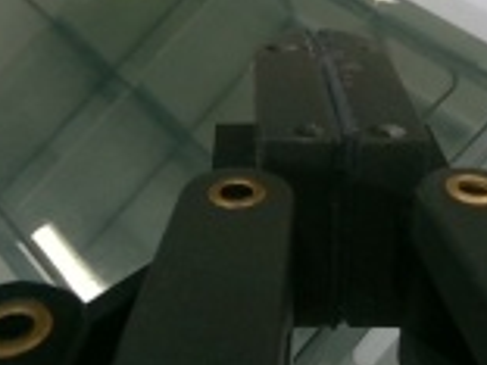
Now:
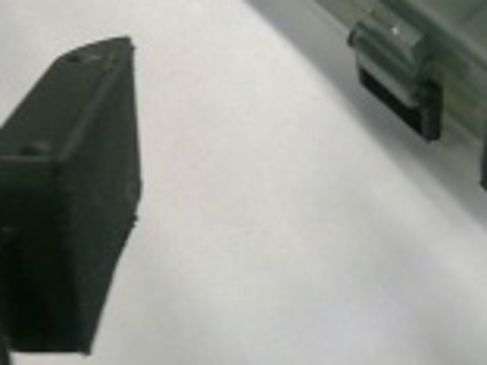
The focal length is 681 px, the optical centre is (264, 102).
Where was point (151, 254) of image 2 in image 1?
out of view
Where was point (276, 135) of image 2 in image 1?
out of view
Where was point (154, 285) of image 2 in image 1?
out of view
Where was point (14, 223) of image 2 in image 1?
on the gripper
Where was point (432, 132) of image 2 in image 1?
out of view
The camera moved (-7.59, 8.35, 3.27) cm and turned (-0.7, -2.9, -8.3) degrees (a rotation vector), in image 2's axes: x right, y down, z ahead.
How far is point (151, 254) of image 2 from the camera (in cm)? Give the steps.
Match in image 1: out of view, so can't triangulate
Depth by eye: about 18.4 cm
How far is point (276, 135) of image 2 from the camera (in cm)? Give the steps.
Match in image 1: out of view, so can't triangulate
Depth by eye: about 19.0 cm
